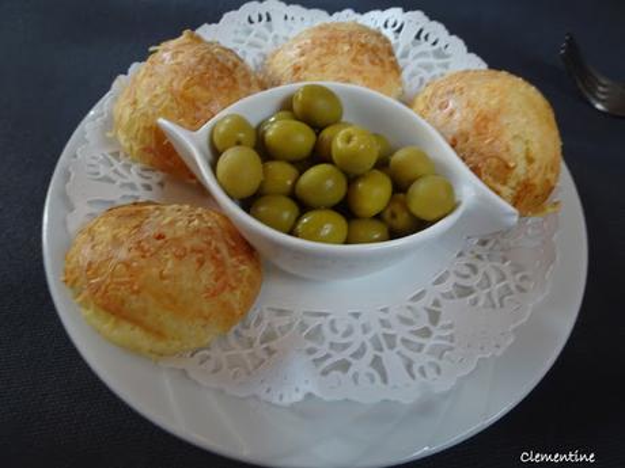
| 3D distance between the white round plate seen at (x=315, y=415) and the pile of green olives seen at (x=326, y=174) (cm) | 10 |
| camera range to the white round plate (cm) | 38 |
| the green olive seen at (x=322, y=227) distance from lens (cm) | 39 |
| the baked bread roll seen at (x=162, y=276) distance from viewpoint (cm) | 38 |
| the white ceramic sauce boat z-depth (cm) | 38 |
| distance from camera to the surface at (x=514, y=255) (cm) | 42 |
| the pile of green olives observed depth (cm) | 39 |
